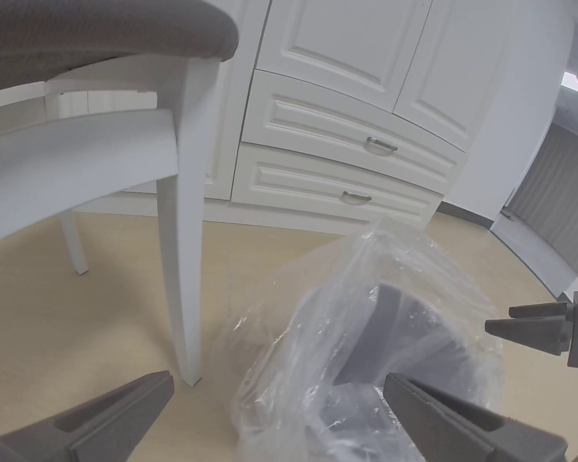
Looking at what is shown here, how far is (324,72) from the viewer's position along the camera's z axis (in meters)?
0.530

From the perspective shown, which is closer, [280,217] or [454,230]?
[280,217]

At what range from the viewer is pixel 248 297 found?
0.509m

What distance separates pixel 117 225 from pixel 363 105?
0.769m

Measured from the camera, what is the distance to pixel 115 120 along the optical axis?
8.6 centimetres

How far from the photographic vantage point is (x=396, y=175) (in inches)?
29.14

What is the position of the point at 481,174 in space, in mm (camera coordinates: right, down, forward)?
(1528, -495, 1549)

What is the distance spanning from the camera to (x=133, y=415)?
5.2 centimetres

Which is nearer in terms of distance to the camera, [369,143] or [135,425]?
[135,425]

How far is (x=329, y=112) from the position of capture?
58.5 centimetres

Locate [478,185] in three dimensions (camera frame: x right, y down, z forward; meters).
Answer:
(1.555, -0.413, 1.616)

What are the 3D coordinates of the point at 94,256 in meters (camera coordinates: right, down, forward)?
(-0.483, 0.051, 0.465)

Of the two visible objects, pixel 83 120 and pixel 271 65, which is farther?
pixel 271 65

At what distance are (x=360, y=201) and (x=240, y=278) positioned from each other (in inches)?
19.00

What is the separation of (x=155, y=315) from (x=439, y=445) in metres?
0.478

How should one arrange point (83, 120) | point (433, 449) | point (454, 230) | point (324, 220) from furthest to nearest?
point (454, 230) → point (324, 220) → point (83, 120) → point (433, 449)

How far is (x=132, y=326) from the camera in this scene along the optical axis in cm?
35.8

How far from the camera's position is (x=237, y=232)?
2.345 ft

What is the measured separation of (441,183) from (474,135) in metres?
0.225

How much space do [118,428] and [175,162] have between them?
13.1cm

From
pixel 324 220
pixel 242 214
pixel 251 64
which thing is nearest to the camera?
pixel 251 64

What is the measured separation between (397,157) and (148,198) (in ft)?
2.544

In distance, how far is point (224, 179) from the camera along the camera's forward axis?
645 mm
